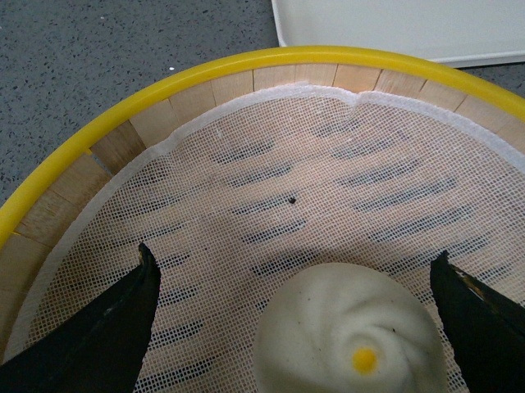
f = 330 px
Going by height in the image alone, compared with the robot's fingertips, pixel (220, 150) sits higher.
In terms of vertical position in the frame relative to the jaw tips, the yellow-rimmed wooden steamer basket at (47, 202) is further up.
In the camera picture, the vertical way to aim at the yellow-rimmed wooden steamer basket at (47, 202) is up.
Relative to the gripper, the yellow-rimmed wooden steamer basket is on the left.
